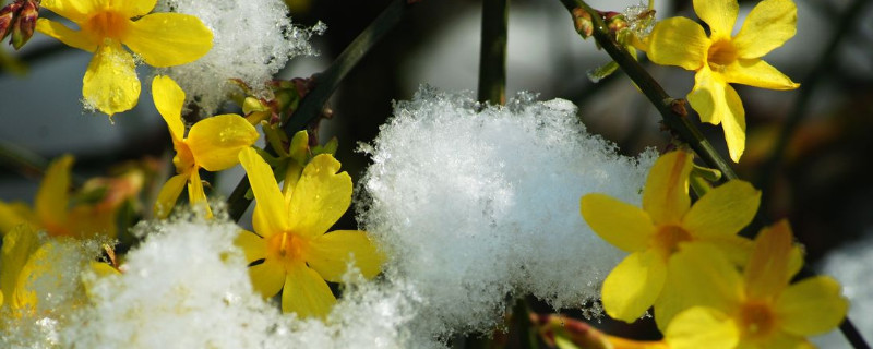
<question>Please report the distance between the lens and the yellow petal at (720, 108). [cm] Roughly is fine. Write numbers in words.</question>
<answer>nineteen centimetres</answer>
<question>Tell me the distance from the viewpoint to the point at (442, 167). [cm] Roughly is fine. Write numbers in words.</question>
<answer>nineteen centimetres</answer>
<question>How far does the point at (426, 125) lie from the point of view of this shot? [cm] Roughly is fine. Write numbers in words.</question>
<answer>twenty centimetres</answer>
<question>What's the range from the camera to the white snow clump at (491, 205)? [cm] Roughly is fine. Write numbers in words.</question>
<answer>nineteen centimetres</answer>
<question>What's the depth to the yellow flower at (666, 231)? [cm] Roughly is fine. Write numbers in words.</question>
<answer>eighteen centimetres</answer>
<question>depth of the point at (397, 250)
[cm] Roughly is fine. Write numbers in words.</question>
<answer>nineteen centimetres</answer>
